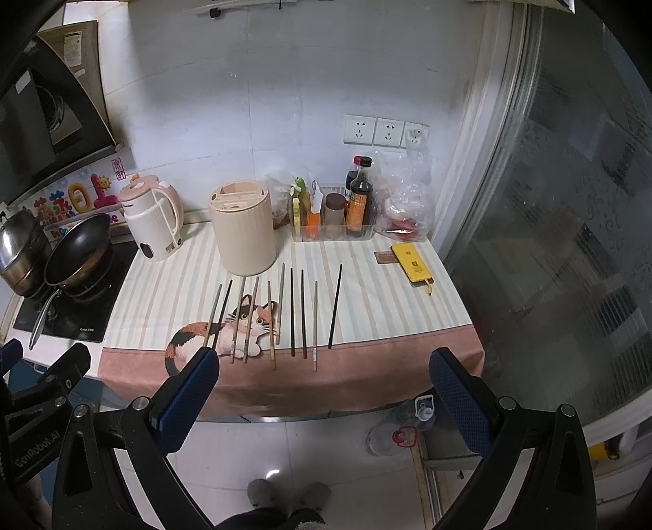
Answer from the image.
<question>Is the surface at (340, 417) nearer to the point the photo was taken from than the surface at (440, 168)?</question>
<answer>no</answer>
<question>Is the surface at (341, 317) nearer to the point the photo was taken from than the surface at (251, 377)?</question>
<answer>no</answer>
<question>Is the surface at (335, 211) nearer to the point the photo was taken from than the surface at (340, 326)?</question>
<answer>no</answer>
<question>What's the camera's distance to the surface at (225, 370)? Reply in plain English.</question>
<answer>The surface at (225, 370) sits about 46.6 cm away.</answer>
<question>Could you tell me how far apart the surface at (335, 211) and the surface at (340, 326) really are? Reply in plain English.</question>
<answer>roughly 31.5 cm</answer>
